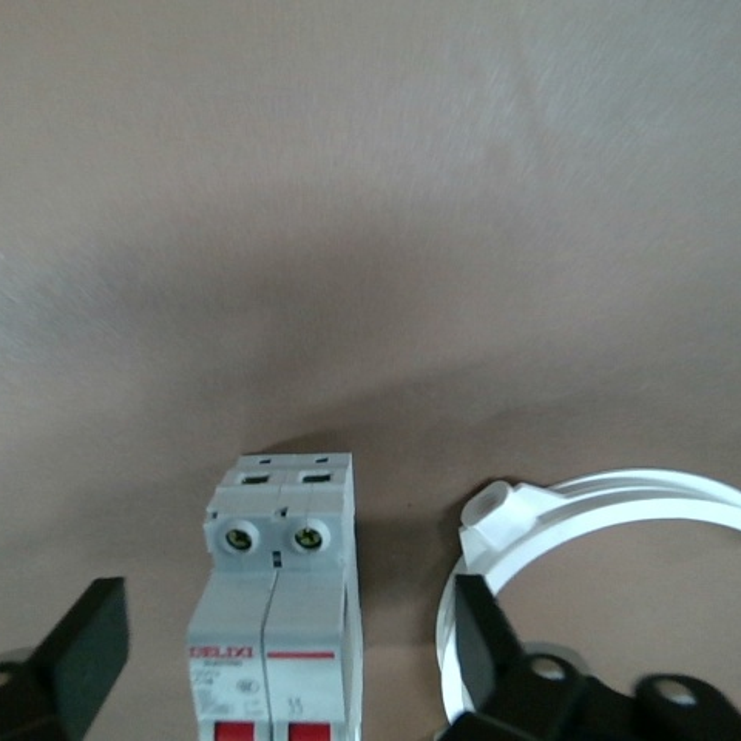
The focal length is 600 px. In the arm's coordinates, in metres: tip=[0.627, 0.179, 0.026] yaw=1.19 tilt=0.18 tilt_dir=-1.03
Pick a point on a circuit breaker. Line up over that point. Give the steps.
Circuit breaker: pixel (275, 633)
Going straight down, the gripper lands at: (290, 590)
Gap right in the picture ≈ 0.002 m
Gap up in the picture ≈ 0.011 m, ignoring height (the point only appears below the landing spot because of the viewpoint)
Picture right, in the arm's axes = (cos(yaw), sin(yaw)) = (cos(1.19), sin(1.19)) = (0.372, 0.928)
Picture up, in the arm's axes = (-sin(yaw), cos(yaw)) = (-0.928, 0.372)
Move = gap right × picture right + gap up × picture up = 0.002 × (0.372, 0.928) + 0.011 × (-0.928, 0.372) = (-0.009, 0.006) m
Target = tip + move = (0.627, 0.179) + (-0.009, 0.006) = (0.618, 0.185) m
Distance to move = √((-0.009)² + 0.006²) = 0.011 m
Lined up before the move (within 0.02 m)? 0.011 < 0.02, so yes
